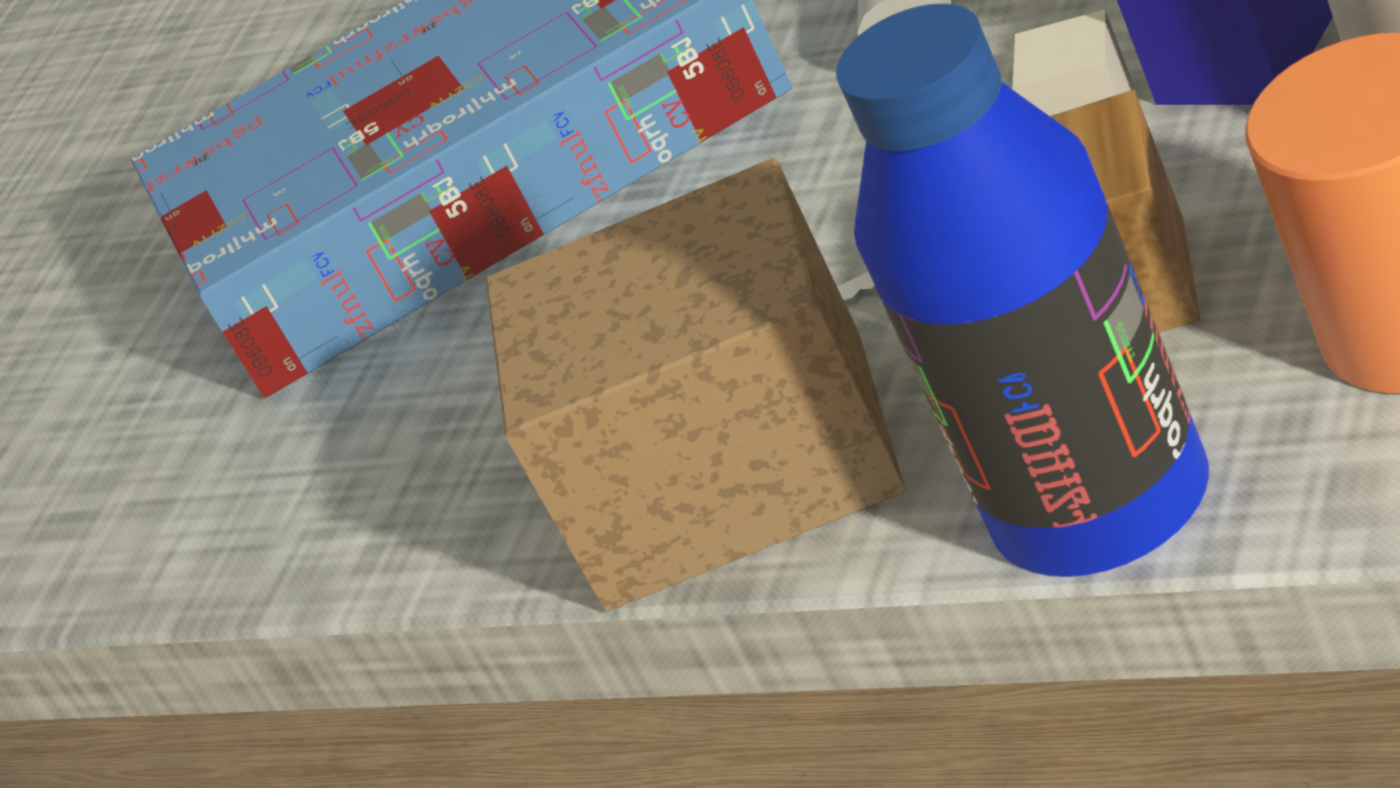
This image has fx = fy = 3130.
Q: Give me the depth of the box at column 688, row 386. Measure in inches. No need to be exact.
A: 27 inches
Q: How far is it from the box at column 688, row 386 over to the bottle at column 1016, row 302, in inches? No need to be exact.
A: 4 inches
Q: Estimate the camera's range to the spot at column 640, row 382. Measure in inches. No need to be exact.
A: 27 inches
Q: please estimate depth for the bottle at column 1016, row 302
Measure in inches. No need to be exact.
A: 24 inches
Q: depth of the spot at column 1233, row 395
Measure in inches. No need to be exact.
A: 27 inches
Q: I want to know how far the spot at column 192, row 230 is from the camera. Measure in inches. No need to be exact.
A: 33 inches
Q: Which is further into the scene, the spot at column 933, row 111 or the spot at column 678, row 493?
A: the spot at column 678, row 493
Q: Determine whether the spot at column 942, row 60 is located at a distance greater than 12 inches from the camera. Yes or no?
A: yes
